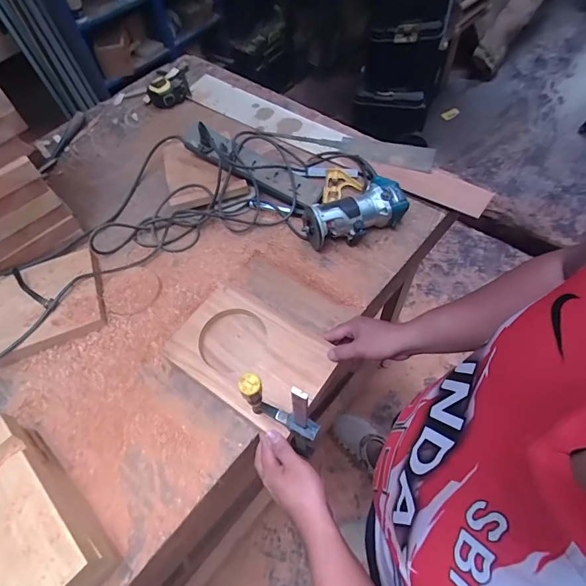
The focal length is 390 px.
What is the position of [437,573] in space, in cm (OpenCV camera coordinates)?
(8.6, 16.8, 23.2)

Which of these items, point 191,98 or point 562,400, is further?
point 191,98

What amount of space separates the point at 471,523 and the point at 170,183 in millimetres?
847

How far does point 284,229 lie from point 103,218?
16.56 inches

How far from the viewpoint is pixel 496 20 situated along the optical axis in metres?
2.241

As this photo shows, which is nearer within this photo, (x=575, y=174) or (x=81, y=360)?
(x=81, y=360)

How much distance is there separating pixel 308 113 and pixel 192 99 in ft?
1.105

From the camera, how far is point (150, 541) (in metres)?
0.550

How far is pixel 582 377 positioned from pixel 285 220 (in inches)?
26.44

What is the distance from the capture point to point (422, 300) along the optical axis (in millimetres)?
1656

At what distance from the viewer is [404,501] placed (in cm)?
31.9

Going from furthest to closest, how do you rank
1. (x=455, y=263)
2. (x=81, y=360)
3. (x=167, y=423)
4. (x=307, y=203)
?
(x=455, y=263)
(x=307, y=203)
(x=81, y=360)
(x=167, y=423)

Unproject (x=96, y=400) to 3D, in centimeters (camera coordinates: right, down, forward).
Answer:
(-33.2, 18.2, 65.7)

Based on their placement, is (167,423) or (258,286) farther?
(258,286)

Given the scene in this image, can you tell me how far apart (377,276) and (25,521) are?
64.2cm

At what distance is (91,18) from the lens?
1.725 m

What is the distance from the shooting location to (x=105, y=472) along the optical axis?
59.7 centimetres

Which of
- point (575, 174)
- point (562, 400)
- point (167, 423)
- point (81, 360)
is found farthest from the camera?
point (575, 174)

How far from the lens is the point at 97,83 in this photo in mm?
1842

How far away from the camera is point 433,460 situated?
1.033 feet

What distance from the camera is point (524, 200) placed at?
193.0 cm

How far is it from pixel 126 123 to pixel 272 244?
2.060 feet

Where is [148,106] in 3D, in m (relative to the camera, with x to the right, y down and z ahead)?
(-0.406, -0.525, 1.092)
